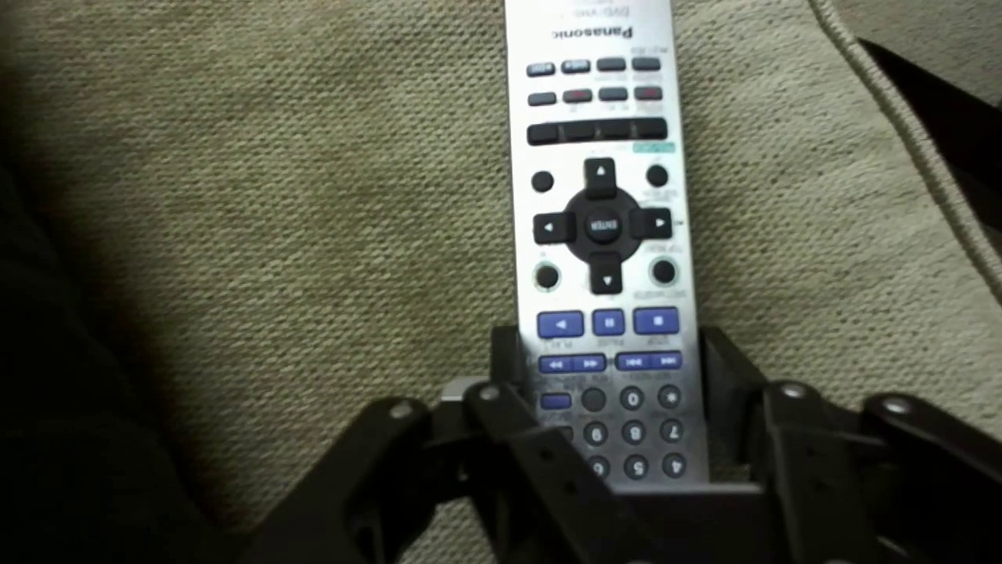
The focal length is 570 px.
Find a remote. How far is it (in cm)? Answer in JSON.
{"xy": [603, 249], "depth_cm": 16.0}
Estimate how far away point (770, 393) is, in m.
0.124
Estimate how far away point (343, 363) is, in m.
0.189
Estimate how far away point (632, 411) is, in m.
0.154
